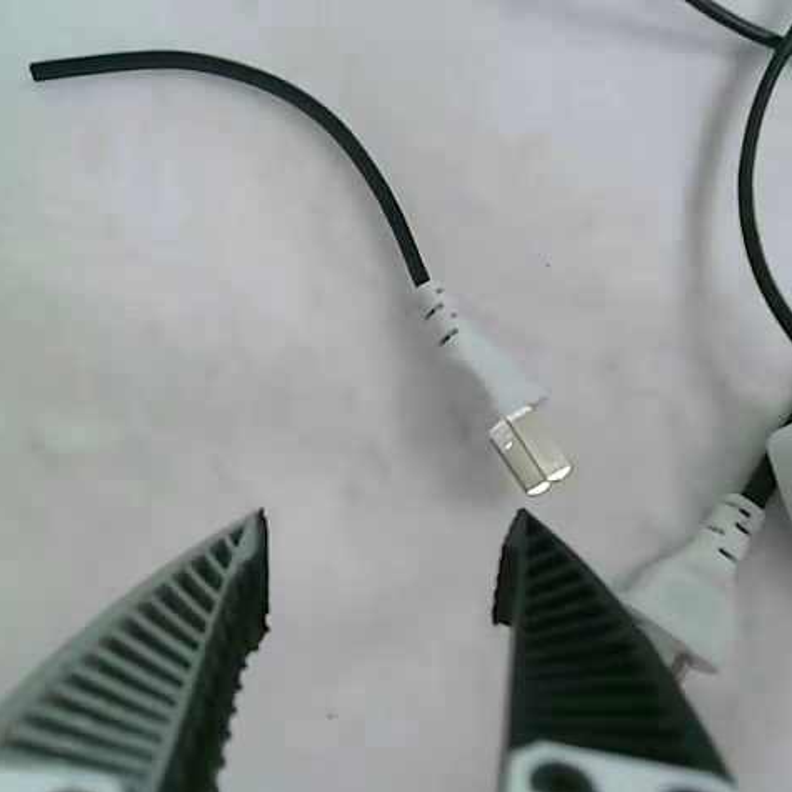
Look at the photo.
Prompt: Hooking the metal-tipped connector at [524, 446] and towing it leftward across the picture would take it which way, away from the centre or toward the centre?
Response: Toward the centre

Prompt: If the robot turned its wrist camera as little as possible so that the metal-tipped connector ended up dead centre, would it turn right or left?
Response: Right

